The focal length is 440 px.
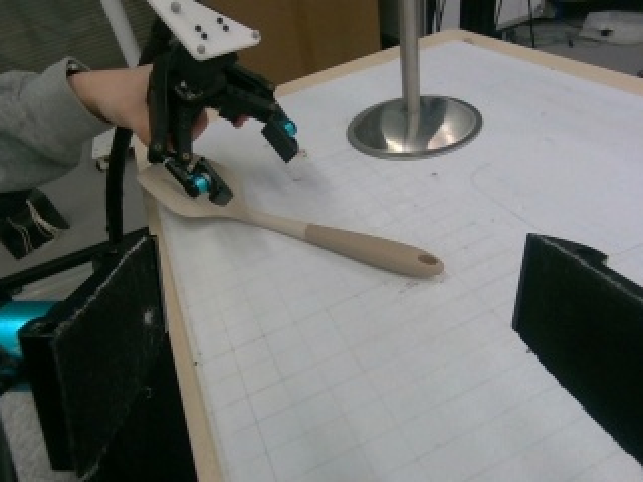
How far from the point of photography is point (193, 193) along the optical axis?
1.150 feet

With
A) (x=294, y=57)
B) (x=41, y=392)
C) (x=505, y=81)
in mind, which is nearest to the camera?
(x=41, y=392)

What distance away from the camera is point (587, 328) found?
0.264ft

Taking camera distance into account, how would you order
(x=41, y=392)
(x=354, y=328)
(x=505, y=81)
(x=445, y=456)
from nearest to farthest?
(x=41, y=392) → (x=445, y=456) → (x=354, y=328) → (x=505, y=81)

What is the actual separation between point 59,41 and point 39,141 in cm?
247.2

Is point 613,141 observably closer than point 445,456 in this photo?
No

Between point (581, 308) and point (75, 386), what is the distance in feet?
0.284

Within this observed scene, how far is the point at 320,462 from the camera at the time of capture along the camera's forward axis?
0.750ft

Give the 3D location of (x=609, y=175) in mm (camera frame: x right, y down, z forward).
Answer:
(242, -55, 382)

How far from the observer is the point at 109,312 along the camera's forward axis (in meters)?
0.073

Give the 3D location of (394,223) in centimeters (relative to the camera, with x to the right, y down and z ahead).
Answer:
(6.1, -1.5, 37.5)

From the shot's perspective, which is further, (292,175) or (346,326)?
(292,175)

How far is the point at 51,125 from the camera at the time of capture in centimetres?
35.9

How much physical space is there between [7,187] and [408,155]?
37.6 cm

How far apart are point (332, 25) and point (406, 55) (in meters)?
1.678

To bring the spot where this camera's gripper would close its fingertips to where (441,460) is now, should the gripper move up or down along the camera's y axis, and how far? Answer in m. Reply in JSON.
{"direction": "down", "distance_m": 0.104}

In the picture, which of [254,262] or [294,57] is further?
[294,57]

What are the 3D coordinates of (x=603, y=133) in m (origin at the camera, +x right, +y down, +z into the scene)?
(0.270, -0.103, 0.435)

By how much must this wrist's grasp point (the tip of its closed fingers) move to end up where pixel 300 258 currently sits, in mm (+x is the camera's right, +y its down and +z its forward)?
(-19, 8, 246)

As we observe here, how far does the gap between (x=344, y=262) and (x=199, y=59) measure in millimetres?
184

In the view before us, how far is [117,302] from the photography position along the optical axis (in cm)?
7.6

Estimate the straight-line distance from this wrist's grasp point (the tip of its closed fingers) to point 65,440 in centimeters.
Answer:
6.8

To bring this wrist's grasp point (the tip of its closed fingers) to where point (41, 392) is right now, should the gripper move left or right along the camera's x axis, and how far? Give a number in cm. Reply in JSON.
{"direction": "left", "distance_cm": 4.2}

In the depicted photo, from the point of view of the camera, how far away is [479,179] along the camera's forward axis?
406 mm

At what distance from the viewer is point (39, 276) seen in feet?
4.858

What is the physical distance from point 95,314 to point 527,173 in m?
0.406

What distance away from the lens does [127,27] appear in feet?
6.521
